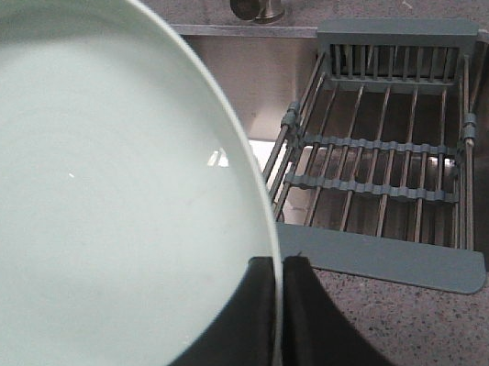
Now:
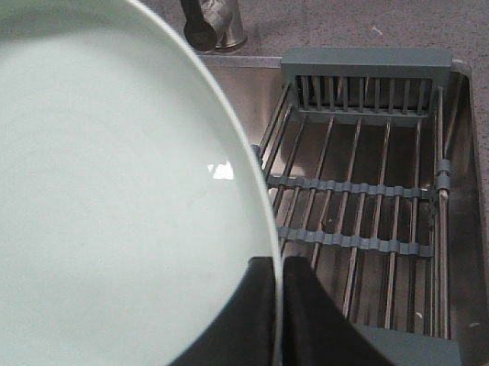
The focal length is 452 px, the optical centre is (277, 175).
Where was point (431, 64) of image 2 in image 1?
[458, 33]
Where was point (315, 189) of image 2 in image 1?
[347, 146]
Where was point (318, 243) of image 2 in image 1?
[351, 191]
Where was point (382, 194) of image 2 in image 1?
[410, 151]
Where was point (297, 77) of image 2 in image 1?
[331, 46]
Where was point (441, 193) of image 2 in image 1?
[468, 141]
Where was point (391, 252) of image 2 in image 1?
[418, 198]
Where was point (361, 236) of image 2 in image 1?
[390, 185]
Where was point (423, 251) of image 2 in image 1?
[448, 198]
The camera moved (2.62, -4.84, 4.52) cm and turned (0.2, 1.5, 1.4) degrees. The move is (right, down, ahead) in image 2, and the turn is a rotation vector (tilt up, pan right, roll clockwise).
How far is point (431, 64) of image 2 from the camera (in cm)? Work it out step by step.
In image 1: (458, 33)
Lens distortion: small
Corrected for the turn = (458, 33) rotated by (-0.2, -1.5, -1.4) degrees = (441, 32)
Parallax in y = 32 - 64 = -32 px
Pixels from centre = 32 - 175 = -143 px
Depth = (focal length * move down - pixels from centre * move ahead) / parallax = (452 * (-4.84) - (-143) * 4.52) / (-32) = (-2187.68 - (-646.36)) / (-32) = -1541.32 / (-32) = 48.2 cm
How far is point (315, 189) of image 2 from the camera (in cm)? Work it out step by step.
In image 1: (347, 146)
Lens distortion: small
Corrected for the turn = (347, 146) rotated by (-0.2, -1.5, -1.4) degrees = (334, 146)
Parallax in y = 146 - 189 = -43 px
Pixels from centre = 146 - 175 = -29 px
Depth = (focal length * move down - pixels from centre * move ahead) / parallax = (452 * (-4.84) - (-29) * 4.52) / (-43) = (-2187.68 - (-131.08)) / (-43) = -2056.6 / (-43) = 47.8 cm
